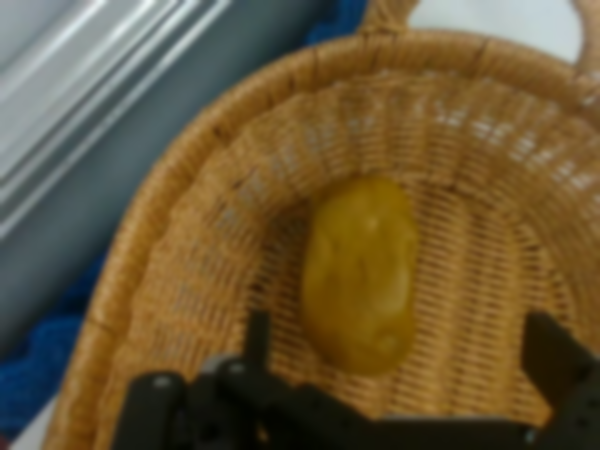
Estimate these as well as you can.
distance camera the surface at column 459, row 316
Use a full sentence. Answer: The surface at column 459, row 316 sits 11.3 inches from the camera.
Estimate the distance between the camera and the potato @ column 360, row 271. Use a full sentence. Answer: The depth at the potato @ column 360, row 271 is 9.6 inches.
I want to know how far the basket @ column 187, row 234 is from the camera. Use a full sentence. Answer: From the lens, the basket @ column 187, row 234 is about 10.5 inches away.
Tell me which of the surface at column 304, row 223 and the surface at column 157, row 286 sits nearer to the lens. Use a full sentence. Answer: When the surface at column 304, row 223 and the surface at column 157, row 286 are compared by distance to the camera, the closer is the surface at column 157, row 286.
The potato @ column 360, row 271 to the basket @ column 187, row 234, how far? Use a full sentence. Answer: From the potato @ column 360, row 271 to the basket @ column 187, row 234 it is 3.3 inches.
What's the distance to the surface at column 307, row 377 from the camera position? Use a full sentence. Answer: By my estimate, the surface at column 307, row 377 is 11.1 inches from the camera.
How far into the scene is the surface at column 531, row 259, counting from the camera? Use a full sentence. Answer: Along the camera's viewing axis, the surface at column 531, row 259 is 11.5 inches out.
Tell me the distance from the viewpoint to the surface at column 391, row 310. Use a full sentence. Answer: The camera sees the surface at column 391, row 310 at a depth of 9.4 inches.
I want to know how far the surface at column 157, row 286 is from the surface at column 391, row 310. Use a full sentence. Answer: The segment joining the surface at column 157, row 286 and the surface at column 391, row 310 has a length of 4.1 inches.
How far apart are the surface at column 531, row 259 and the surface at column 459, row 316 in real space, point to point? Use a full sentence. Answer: The 3D distance between the surface at column 531, row 259 and the surface at column 459, row 316 comes to 1.9 inches.
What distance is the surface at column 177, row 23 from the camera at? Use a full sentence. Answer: The distance between the lens and the surface at column 177, row 23 is 17.2 inches.
